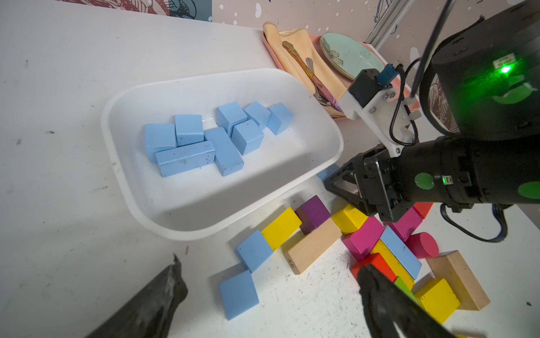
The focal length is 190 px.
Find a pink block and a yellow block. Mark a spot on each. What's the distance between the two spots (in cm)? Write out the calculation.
Pink block: pixel (360, 241), depth ≈ 23.9 cm
Yellow block: pixel (282, 228), depth ≈ 21.9 cm
Offset in the image plane ≈ 10.3 cm
Depth offset = 23.9 - 21.9 = 2.0 cm
Straight-line distance = √(offset in the image plane² + depth offset²) = √(10.3² + 2.0²) = 10.5 cm
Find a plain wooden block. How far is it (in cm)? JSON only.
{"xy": [449, 266], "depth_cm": 25.0}
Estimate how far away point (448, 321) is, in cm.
24.0
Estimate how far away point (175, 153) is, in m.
0.205
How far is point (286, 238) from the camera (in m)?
0.215
